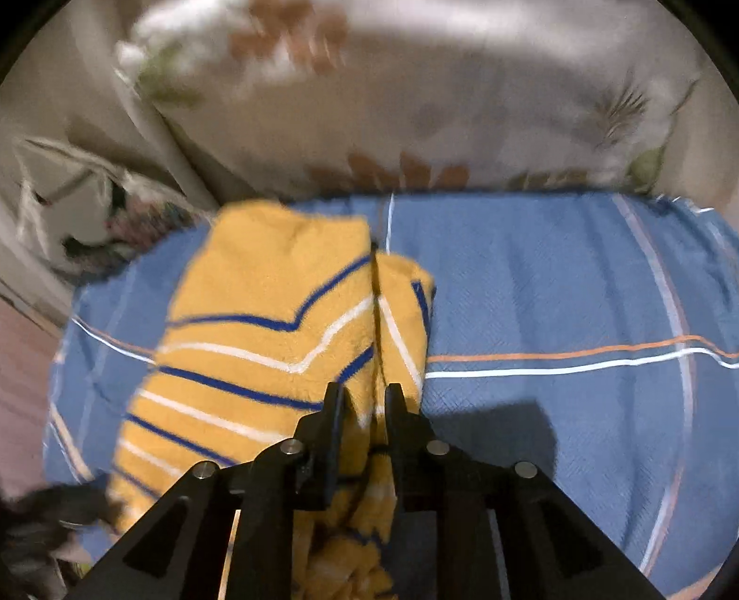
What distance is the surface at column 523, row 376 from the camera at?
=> Approx. 15.4 centimeters
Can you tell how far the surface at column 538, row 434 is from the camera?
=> Approx. 13.4 centimeters
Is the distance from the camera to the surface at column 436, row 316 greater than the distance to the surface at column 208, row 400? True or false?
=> True
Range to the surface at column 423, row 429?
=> Approx. 8.8 centimeters
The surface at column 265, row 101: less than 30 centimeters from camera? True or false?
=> True
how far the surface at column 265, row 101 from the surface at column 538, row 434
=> Approx. 29.0 centimeters
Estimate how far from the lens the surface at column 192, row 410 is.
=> Approx. 14.6 centimeters
